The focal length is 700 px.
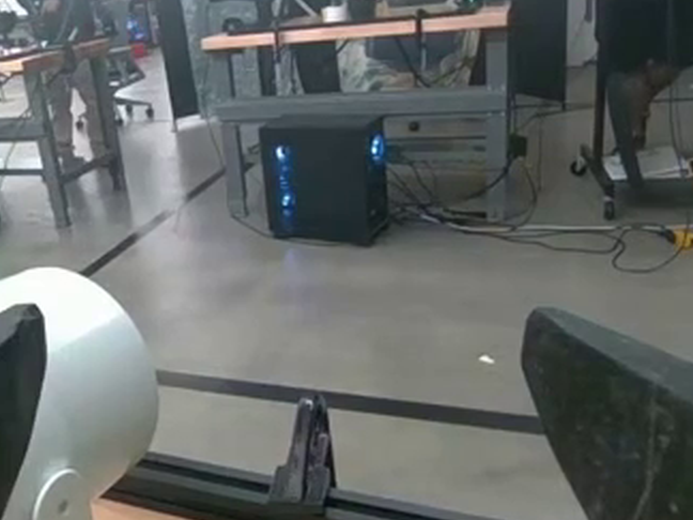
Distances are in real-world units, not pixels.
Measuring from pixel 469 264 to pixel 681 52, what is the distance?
3.850 ft

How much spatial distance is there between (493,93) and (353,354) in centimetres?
119.0

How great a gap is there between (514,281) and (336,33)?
1.07m

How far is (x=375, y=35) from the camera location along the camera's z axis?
8.080ft

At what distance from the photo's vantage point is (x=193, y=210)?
3.23m

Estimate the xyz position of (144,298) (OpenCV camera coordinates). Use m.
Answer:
(-0.737, 0.141, 2.447)

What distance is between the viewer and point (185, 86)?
14.555ft

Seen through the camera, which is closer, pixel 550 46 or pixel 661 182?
pixel 661 182

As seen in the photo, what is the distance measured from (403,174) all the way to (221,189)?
3.097 feet

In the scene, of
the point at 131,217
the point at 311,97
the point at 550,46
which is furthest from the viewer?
the point at 550,46

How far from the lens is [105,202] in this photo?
336.8 cm

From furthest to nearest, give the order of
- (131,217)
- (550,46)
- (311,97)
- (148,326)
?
(550,46), (131,217), (311,97), (148,326)

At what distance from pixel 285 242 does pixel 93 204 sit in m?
1.16

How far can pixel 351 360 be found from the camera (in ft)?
6.71

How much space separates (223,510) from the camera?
0.34m

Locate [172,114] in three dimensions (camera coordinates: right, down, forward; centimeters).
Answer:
(-122.2, -101.6, 469.2)

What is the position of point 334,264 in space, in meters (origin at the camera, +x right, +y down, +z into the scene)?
(-0.055, 0.015, 2.650)

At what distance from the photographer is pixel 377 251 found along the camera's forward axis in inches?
107.83

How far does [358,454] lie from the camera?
1.66 meters

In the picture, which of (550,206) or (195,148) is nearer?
(550,206)

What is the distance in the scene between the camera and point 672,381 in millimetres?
89

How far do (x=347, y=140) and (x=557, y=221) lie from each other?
92.5cm
